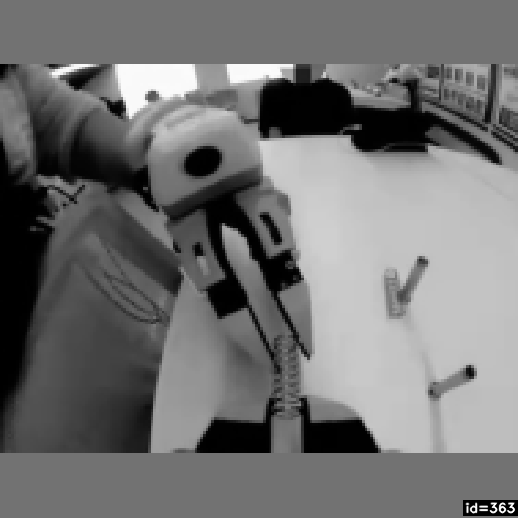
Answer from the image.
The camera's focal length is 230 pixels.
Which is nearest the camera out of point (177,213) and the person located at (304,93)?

Point (177,213) is in front.

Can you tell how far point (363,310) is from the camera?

It's roughly 20.2 centimetres from the lens.

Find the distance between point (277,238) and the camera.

It's 15.6 centimetres away.

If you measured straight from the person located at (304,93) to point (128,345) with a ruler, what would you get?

Around 114.0 centimetres, point to point.

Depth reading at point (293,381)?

About 11.9 centimetres from the camera.

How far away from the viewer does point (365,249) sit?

It's 25.6 centimetres away.

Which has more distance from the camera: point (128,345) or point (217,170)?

Point (128,345), it's more distant.

